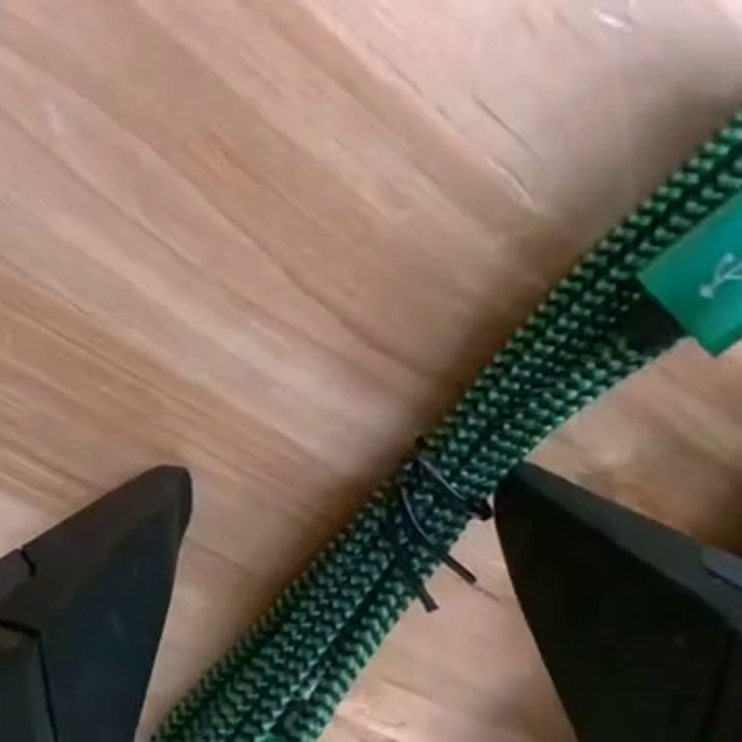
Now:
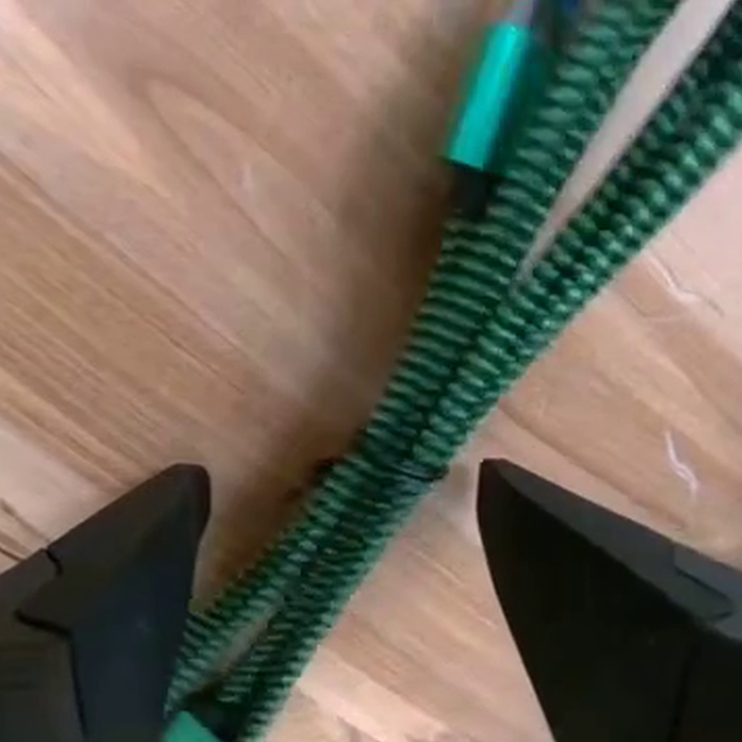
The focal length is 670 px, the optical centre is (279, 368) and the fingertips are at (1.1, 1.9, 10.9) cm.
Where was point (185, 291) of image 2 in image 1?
[6, 246]
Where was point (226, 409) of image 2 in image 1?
[77, 370]
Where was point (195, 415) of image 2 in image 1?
[46, 381]
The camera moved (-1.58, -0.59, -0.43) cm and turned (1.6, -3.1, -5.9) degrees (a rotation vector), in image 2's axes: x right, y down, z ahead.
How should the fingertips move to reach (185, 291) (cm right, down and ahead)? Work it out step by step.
In image 1: (6, 246)
Lens distortion: small
With the camera's turn undone = (6, 246) rotated by (-1.6, 3.1, 5.9) degrees = (61, 243)
Shift in x = 61 - 185 = -124 px
Pixels from centre = 61 - 279 = -218 px
Depth = (focal length * move right - pixels from centre * move ahead) / shift = (670 * (-1.58) - (-218) * (-0.43)) / (-124) = (-1058.6 - 93.74) / (-124) = -1152.34 / (-124) = 9.3 cm
Right of the camera = (x - centre x) * depth / focal length = (185 - 279) * 9.3 / 670 = -1.3 cm
Down from the camera = (y - centre y) * depth / focal length = (291 - 368) * 9.3 / 670 = -1.1 cm
Offset = (right, down, depth) - fingertips = (-1.3, -1.1, 9.3) - (1.1, 1.9, 10.9) = (-2.4, -3.0, -1.6) cm
Between the fingers? no
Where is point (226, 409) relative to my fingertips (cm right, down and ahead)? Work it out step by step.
In image 1: (77, 370)
Lens distortion: small
With the camera's turn undone = (77, 370) rotated by (-1.6, 3.1, 5.9) degrees = (116, 370)
Shift in x = 116 - 226 = -110 px
Pixels from centre = 116 - 279 = -163 px
Depth = (focal length * move right - pixels from centre * move ahead) / shift = (670 * (-1.58) - (-163) * (-0.43)) / (-110) = (-1058.6 - 70.09) / (-110) = -1128.69 / (-110) = 10.3 cm
Right of the camera = (x - centre x) * depth / focal length = (226 - 279) * 10.3 / 670 = -0.8 cm
Down from the camera = (y - centre y) * depth / focal length = (409 - 368) * 10.3 / 670 = 0.6 cm
Offset = (right, down, depth) - fingertips = (-0.8, 0.6, 10.3) - (1.1, 1.9, 10.9) = (-1.9, -1.3, -0.6) cm
Between the fingers? maybe
